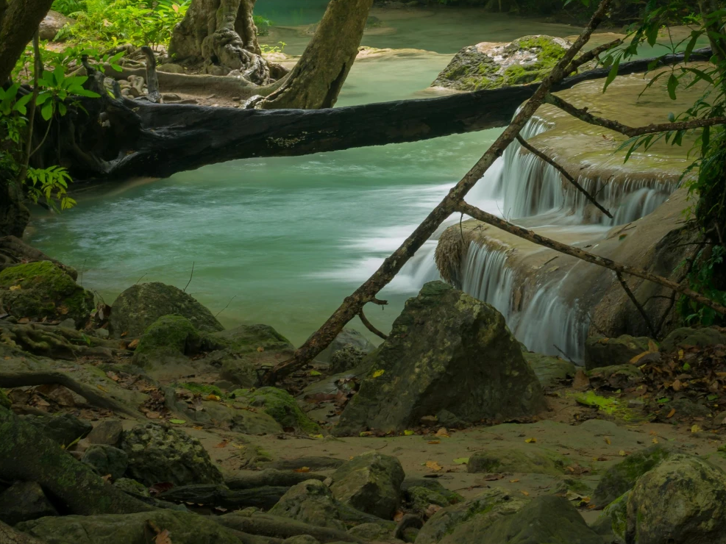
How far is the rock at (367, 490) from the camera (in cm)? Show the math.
Edges: (329, 485), (401, 485)
Physical size ≈ 29.9 cm
Apparent size = 401 - 329 = 72 px
Focal length ≈ 1280 px
Distance = focal length × physical size / apparent size = 1280 × 29.9 / 72 = 531.6 cm
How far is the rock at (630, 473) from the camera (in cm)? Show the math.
Edges: (591, 504), (664, 447)
Physical size ≈ 39.4 cm
Apparent size = √((664 - 591)² + (504 - 447)²) = 93 px
Distance = focal length × physical size / apparent size = 1280 × 39.4 / 93 = 542.3 cm
